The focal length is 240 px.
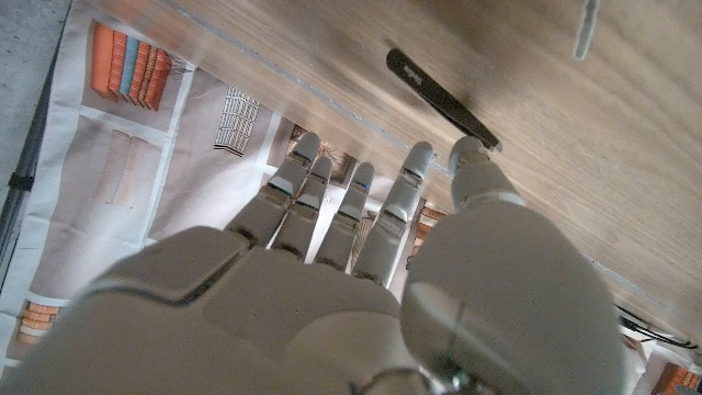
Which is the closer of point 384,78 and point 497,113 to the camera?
point 497,113

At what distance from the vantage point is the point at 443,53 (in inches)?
4.29

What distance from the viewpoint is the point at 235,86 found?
446mm

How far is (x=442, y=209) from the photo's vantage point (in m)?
0.54

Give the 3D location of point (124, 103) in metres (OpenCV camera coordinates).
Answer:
(-0.447, -0.183, 0.472)

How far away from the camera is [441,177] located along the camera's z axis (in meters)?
0.30

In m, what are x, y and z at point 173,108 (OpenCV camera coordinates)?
(-0.356, -0.178, 0.478)

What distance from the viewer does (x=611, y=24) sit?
0.07 meters

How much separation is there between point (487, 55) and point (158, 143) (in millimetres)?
588

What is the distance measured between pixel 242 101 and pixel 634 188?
1.805 feet

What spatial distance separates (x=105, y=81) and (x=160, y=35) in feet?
0.68

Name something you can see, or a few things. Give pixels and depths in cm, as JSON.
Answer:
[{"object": "tweezer", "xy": [434, 92], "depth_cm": 13.2}]

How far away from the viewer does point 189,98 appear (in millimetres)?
479

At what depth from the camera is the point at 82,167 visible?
0.47 m

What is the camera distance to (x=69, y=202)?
1.561 feet

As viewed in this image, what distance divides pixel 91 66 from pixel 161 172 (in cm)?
21.3

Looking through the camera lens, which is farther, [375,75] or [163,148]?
[163,148]

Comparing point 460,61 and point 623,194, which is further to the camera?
point 623,194
